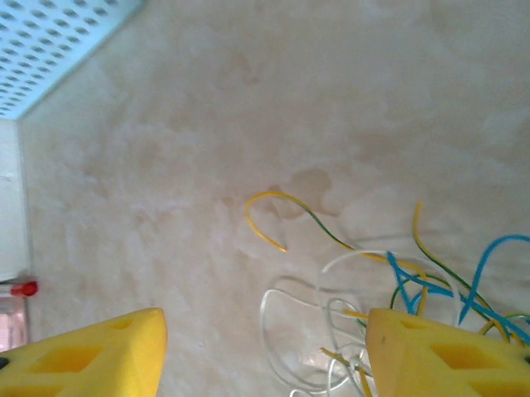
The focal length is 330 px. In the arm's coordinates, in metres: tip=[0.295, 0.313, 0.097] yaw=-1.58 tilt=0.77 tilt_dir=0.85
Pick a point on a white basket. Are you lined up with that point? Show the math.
White basket: pixel (46, 35)
Spot straight below the gripper: (365, 277)
Gap right in the picture: about -0.245 m
Gap up in the picture: about 0.178 m
Picture right, in the arm's axes = (cos(yaw), sin(yaw)) = (cos(-1.58), sin(-1.58)) = (-0.009, -1.000)
Picture up, in the arm's axes = (-sin(yaw), cos(yaw)) = (1.000, -0.009)
Move = gap right * picture right + gap up * picture up = -0.245 * (-0.009, -1.000) + 0.178 * (1.000, -0.009) = (0.180, 0.243) m
Goal = tip + move = (0.295, 0.313) + (0.180, 0.243) = (0.475, 0.556) m
Length of the move = sqrt(0.180^2 + 0.243^2) = 0.302 m
Lined up (within 0.02 m)? 0.302 >= 0.02, so no
